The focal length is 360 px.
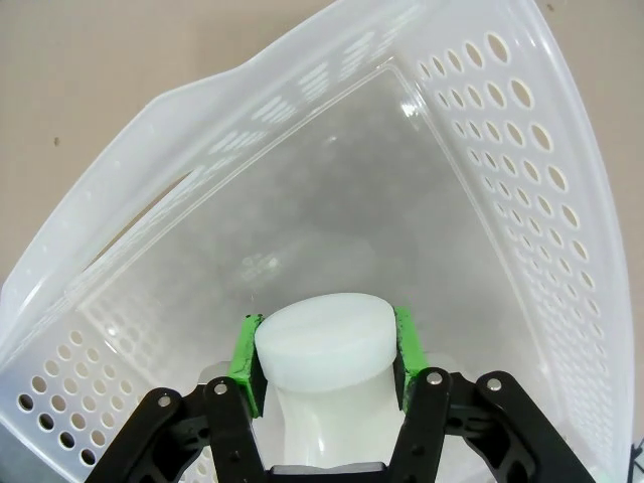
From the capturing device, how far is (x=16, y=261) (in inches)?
5.74

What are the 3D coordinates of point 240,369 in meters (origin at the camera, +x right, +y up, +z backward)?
(-0.027, -0.039, -0.113)

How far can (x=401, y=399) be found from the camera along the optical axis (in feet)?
0.366

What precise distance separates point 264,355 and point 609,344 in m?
0.130

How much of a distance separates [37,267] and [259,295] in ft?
0.319

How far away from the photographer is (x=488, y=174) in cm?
12.5

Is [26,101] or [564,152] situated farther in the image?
[26,101]

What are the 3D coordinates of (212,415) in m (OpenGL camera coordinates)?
(-0.030, -0.045, -0.089)

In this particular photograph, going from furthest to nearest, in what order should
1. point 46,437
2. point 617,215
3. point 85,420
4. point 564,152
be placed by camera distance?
point 617,215
point 85,420
point 46,437
point 564,152

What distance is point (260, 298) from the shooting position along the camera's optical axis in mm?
156

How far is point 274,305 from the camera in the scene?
0.518 ft

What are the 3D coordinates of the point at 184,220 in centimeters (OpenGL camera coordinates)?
(-5.6, 1.2, -14.2)

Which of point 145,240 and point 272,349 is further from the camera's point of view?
point 145,240

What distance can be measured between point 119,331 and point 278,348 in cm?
9.5

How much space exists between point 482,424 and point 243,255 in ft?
0.359

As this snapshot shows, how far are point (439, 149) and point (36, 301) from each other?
14.7 centimetres

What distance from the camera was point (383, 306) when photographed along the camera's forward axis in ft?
0.446

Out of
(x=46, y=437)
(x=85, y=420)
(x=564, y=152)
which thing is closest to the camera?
(x=564, y=152)

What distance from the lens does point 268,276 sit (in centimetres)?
15.3

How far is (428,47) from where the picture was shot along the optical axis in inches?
3.91

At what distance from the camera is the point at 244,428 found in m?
0.083

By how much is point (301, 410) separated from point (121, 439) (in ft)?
0.215
